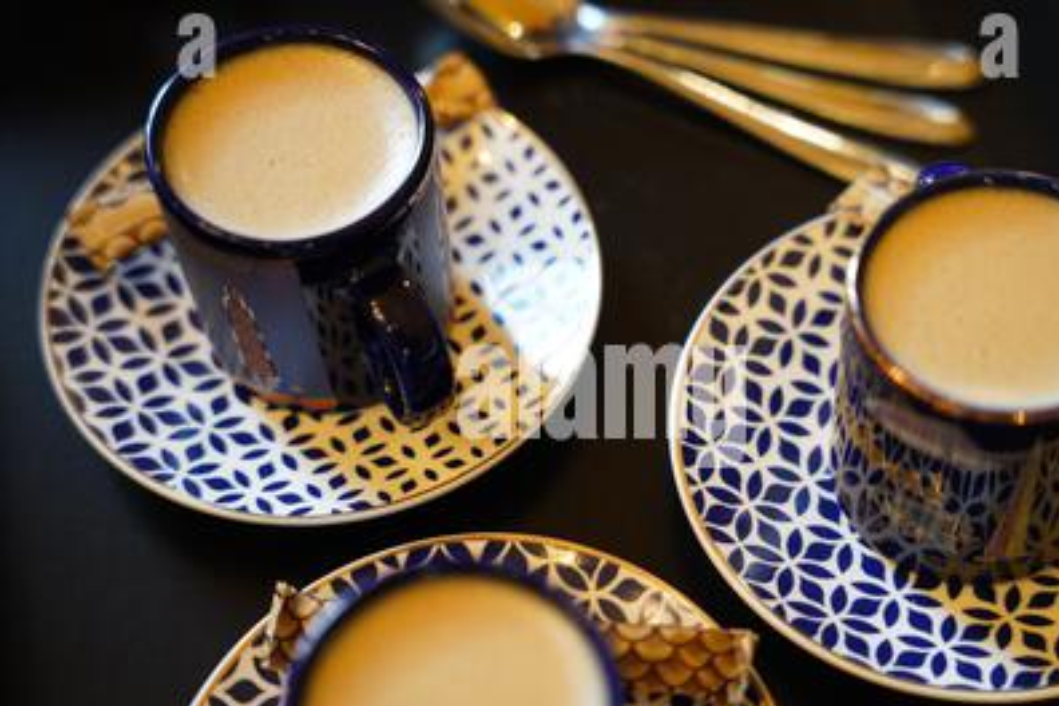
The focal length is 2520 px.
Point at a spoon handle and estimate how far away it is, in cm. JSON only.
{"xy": [819, 49], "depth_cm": 61.1}
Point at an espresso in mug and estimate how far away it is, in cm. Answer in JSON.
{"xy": [455, 699], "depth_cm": 46.1}
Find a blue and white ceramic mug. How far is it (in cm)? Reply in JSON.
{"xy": [961, 445], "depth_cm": 47.4}
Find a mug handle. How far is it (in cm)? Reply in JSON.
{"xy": [402, 343], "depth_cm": 51.0}
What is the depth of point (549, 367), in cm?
54.4
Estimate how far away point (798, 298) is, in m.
0.557
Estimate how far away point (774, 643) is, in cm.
51.6
